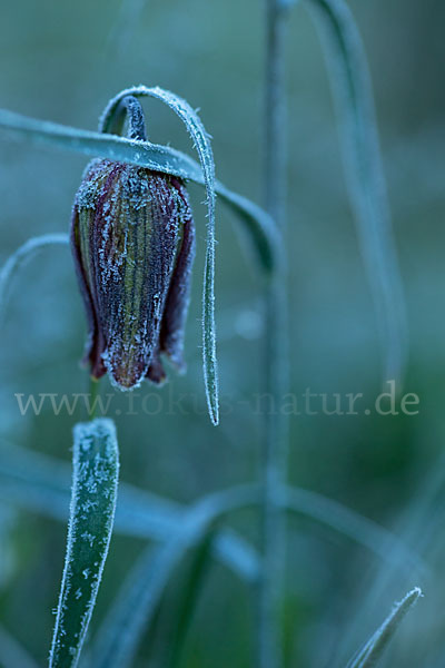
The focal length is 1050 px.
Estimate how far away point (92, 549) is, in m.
0.141
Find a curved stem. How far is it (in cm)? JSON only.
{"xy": [129, 115], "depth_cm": 15.0}
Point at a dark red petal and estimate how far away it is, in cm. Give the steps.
Pixel: (88, 302)
Edge pixels: (75, 206), (97, 377)
Size in the image = sqrt((97 - 75)^2 + (377 - 206)^2) = 172 px
Physical size ≈ 2.7 cm
Depth = focal length * physical size / size in the image = 1050 * 2.7 / 172 = 16.5 cm
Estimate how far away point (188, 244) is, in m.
0.159
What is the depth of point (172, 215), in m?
0.152
